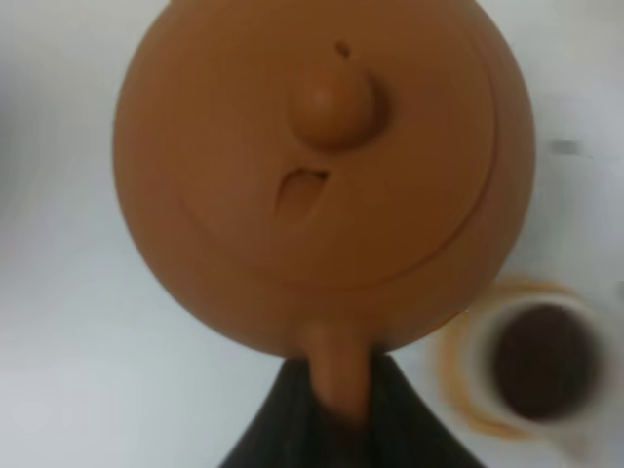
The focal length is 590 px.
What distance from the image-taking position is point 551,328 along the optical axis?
23.8 centimetres

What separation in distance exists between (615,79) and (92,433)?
0.287 meters

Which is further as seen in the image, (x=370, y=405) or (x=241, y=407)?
(x=241, y=407)

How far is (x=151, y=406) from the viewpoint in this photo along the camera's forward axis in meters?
0.260

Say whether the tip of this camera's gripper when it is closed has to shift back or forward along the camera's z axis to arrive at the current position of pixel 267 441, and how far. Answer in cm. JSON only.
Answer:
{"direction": "back", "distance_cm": 3.4}

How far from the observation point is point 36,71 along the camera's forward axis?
28.4cm

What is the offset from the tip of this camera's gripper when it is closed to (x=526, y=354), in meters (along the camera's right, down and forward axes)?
(0.081, 0.016, 0.117)

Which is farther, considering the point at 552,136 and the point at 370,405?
the point at 552,136

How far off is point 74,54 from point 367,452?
25.5 centimetres

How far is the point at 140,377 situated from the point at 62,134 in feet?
0.393

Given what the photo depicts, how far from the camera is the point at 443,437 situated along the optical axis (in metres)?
0.086

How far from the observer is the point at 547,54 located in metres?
0.281

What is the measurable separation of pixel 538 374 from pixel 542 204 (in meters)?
0.080

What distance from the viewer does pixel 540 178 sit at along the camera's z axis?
27.3 centimetres

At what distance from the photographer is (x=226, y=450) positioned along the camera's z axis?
0.256m

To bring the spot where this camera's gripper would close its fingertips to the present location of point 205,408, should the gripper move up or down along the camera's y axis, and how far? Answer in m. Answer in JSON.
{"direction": "down", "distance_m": 0.044}

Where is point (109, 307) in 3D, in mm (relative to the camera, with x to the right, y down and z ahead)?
(-91, 32, 267)

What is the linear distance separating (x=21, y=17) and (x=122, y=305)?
0.151 m

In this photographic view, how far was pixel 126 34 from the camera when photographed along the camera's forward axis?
28.6cm

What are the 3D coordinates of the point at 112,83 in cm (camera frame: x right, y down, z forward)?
(-9.5, -7.4, 28.3)

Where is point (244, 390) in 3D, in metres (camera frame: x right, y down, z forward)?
(-0.029, 0.068, 0.261)

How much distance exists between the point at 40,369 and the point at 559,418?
0.719ft

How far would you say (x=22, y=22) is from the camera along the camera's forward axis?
0.289 metres

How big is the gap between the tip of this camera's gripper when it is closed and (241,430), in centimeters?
15.2

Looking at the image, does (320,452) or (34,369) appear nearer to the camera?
(320,452)
